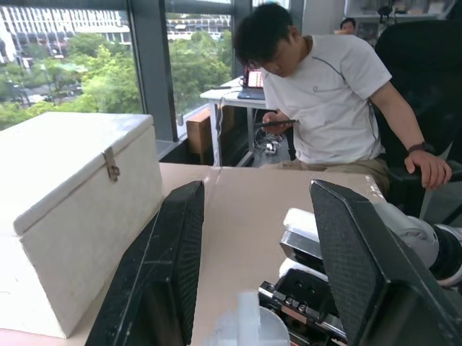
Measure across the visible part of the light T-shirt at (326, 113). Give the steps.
Physical span ≈ 45.3 cm
Endpoints: (326, 35), (326, 163)
Span in the image = 163 - 35 = 128 px
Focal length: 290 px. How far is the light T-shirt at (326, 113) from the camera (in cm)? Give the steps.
Distance from the camera = focal length · physical span / span in the image = 290 · 45.3 / 128 = 102.6 cm
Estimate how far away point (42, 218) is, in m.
0.293
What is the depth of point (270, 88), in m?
1.187
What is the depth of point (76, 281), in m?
0.350
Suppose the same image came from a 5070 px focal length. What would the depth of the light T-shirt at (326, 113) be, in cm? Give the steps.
Distance from the camera = focal length · physical span / span in the image = 5070 · 45.3 / 128 = 1794.3 cm
